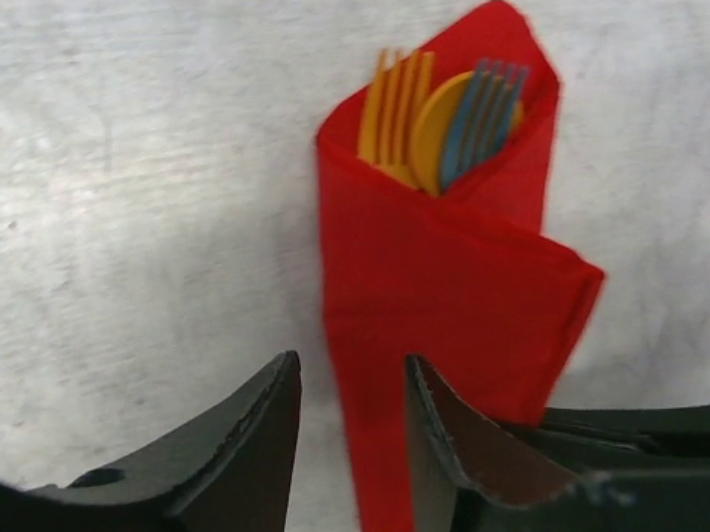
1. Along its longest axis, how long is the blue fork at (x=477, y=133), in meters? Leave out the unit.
0.041
